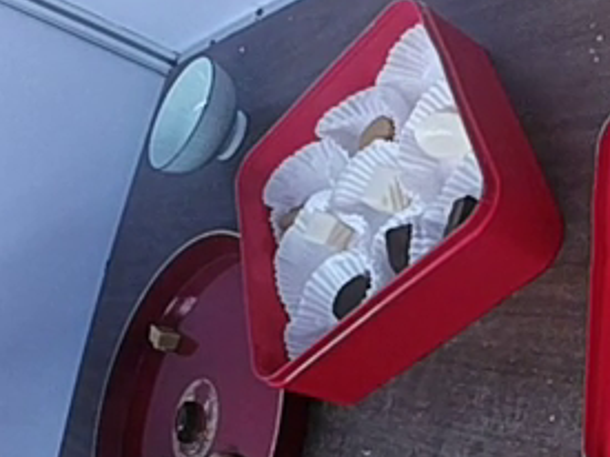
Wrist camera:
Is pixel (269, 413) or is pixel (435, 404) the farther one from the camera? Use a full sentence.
In terms of distance to the camera, between pixel (269, 413) and pixel (435, 404) the larger belongs to pixel (269, 413).
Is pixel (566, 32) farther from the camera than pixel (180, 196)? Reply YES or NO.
NO
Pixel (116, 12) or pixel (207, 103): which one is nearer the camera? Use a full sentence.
Depth-wise, of pixel (116, 12) and pixel (207, 103), the nearer is pixel (207, 103).
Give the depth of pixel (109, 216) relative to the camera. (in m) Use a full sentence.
From the look of it, pixel (109, 216) is 0.917 meters from the camera.
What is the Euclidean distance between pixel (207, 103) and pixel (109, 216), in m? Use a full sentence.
In the real scene, pixel (207, 103) and pixel (109, 216) are separated by 0.340 meters, point to point.
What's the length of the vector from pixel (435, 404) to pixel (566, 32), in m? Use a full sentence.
The direct distance between pixel (435, 404) and pixel (566, 32) works out to 0.221 meters.
